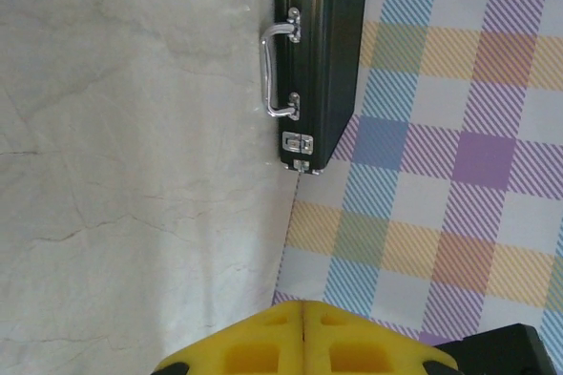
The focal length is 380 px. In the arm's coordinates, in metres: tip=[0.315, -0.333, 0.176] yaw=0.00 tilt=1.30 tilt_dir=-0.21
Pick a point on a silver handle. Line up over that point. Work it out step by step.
Silver handle: at (291, 28)
Going straight down, the gripper lands: left of the image
Gap right in the image ≈ 0.343 m
Gap up in the image ≈ -0.029 m
Image right, in the arm's axes = (cos(yaw), sin(yaw)) = (cos(0.00), sin(0.00)) = (1.000, 0.000)
Image up, in the arm's axes = (-sin(yaw), cos(yaw)) = (0.000, 1.000)
Move = gap right × image right + gap up × image up = 0.343 × (1.000, 0.000) + (-0.029) × (0.000, 1.000) = (0.343, -0.029) m
Goal = tip + move = (0.315, -0.333) + (0.343, -0.029) = (0.658, -0.362) m
Distance to move = √(0.343² + (-0.029)²) = 0.344 m
Lined up already (within 0.02 m)? 0.344 ≥ 0.02, so no
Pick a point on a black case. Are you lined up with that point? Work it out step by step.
Black case: at (317, 68)
Going straight down, the gripper lands: left of the image
Gap right in the image ≈ 0.349 m
Gap up in the image ≈ -0.072 m
Image right, in the arm's axes = (cos(yaw), sin(yaw)) = (cos(0.00), sin(0.00)) = (1.000, 0.000)
Image up, in the arm's axes = (-sin(yaw), cos(yaw)) = (0.000, 1.000)
Move = gap right × image right + gap up × image up = 0.349 × (1.000, 0.000) + (-0.072) × (0.000, 1.000) = (0.349, -0.072) m
Goal = tip + move = (0.315, -0.333) + (0.349, -0.072) = (0.664, -0.405) m
Distance to move = √(0.349² + (-0.072)²) = 0.356 m
Lined up (within 0.02 m)? 0.356 ≥ 0.02, so no
